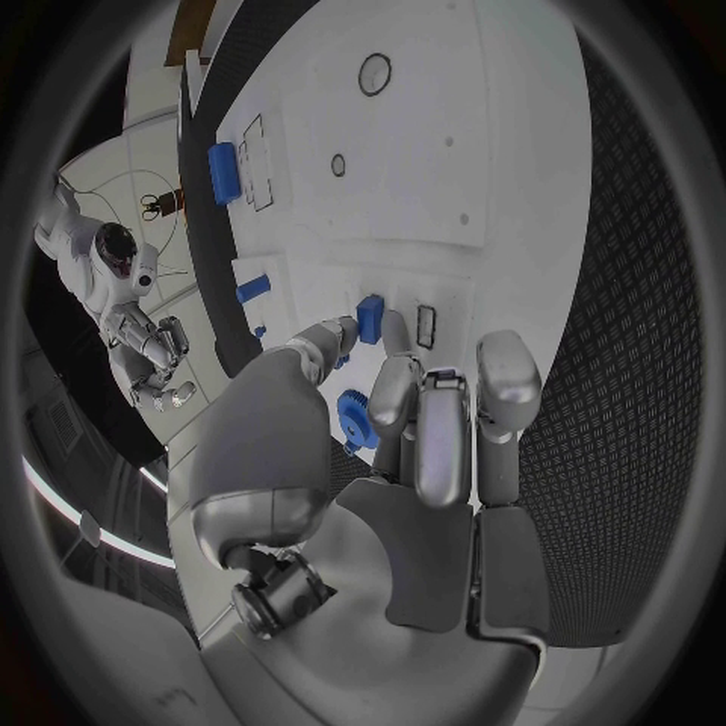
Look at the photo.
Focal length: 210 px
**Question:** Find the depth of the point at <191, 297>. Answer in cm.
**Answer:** about 115.3 centimeters

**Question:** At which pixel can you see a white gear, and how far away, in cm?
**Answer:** not in the image

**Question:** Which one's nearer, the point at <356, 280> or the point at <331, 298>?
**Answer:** the point at <356, 280>

